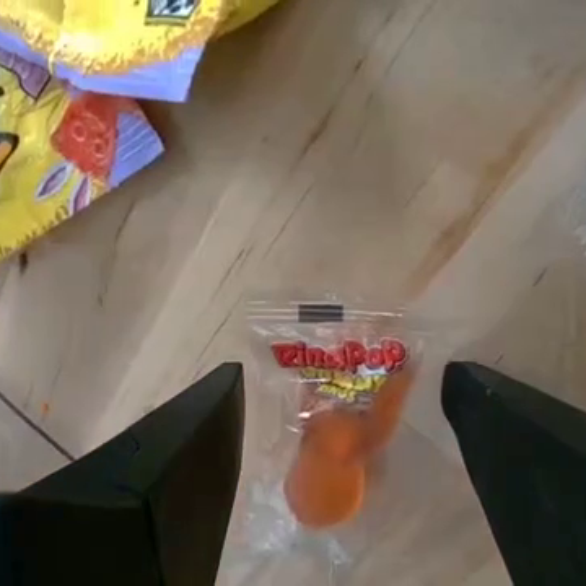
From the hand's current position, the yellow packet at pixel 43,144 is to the left.
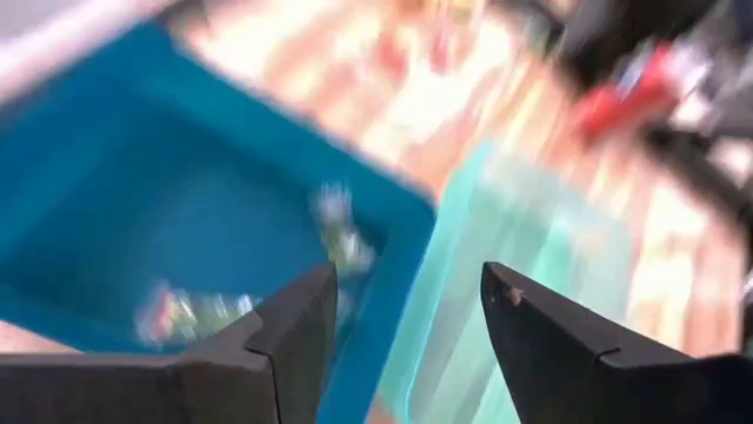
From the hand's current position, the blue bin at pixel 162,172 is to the left.
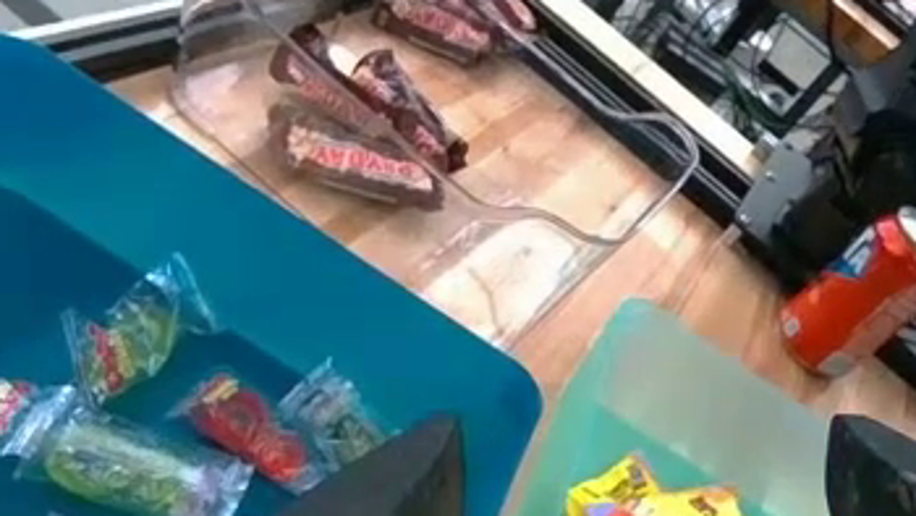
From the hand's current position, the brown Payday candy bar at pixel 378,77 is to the left.
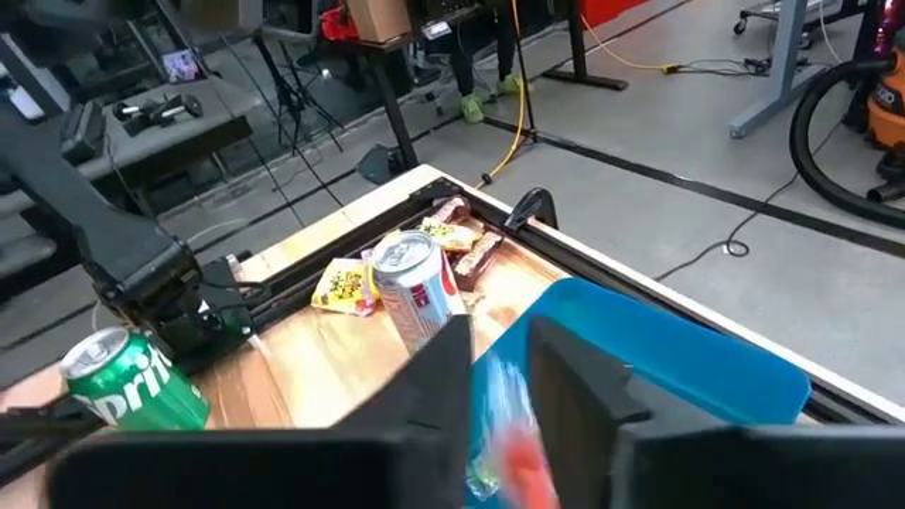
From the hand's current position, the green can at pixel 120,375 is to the left.
